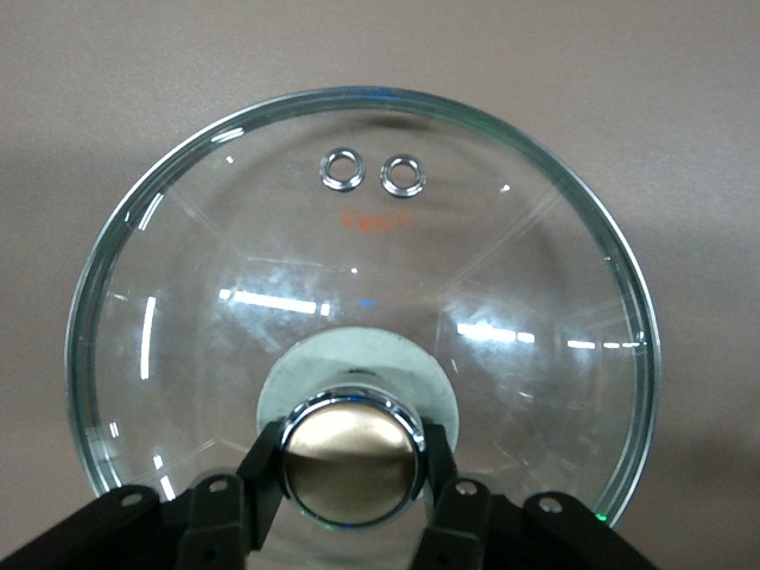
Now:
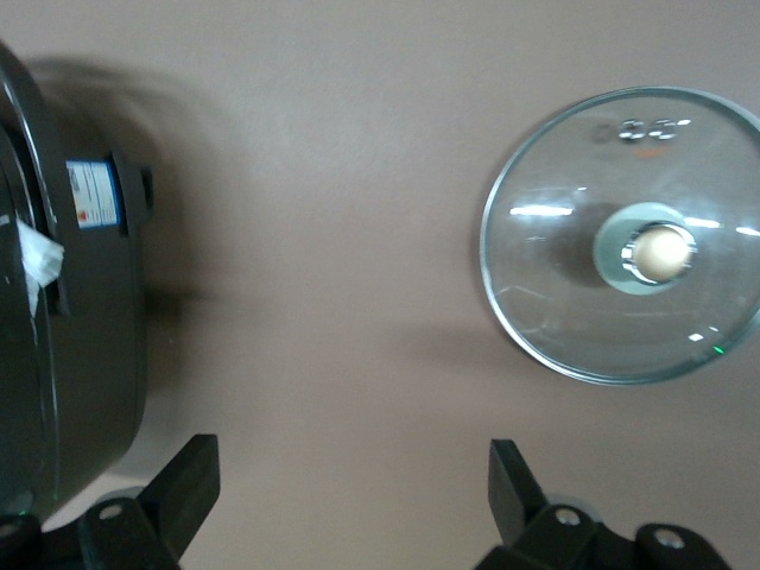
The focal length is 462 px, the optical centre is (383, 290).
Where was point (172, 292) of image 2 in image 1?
out of view
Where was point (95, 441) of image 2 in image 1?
out of view
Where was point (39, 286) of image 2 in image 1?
out of view
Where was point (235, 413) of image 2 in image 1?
out of view
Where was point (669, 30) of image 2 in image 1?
out of view
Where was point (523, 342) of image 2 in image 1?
hidden
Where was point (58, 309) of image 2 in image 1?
out of view
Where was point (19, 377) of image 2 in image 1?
out of view
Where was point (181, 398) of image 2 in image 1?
out of view
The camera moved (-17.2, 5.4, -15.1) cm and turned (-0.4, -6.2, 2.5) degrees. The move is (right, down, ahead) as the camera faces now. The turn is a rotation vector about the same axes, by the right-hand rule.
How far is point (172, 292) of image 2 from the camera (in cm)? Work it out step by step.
In image 1: out of view, so can't triangulate
Estimated depth ≈ 44.3 cm
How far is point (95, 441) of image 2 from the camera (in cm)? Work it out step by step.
In image 1: out of view, so can't triangulate
Estimated depth ≈ 36.1 cm
